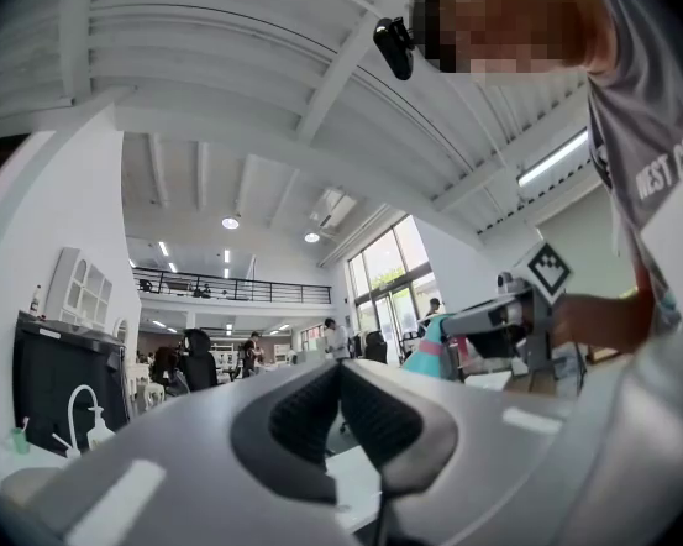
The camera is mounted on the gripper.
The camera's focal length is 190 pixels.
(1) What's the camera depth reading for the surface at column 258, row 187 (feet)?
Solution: 17.5 feet.
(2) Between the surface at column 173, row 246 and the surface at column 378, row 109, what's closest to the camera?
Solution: The surface at column 378, row 109.
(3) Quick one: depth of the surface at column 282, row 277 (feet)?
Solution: I'd estimate 22.9 feet.
